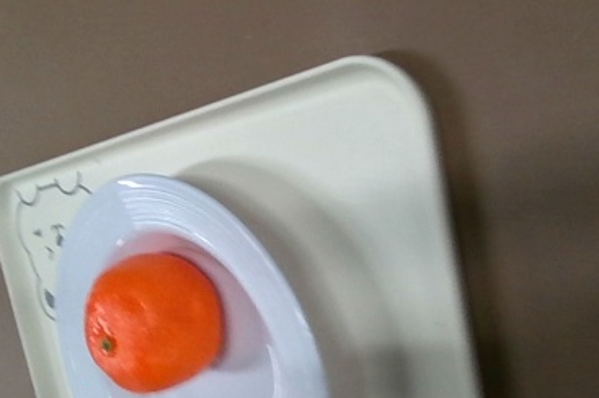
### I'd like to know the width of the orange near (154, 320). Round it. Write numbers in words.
Seven centimetres.

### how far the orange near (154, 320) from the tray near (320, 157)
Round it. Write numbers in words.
Eleven centimetres.

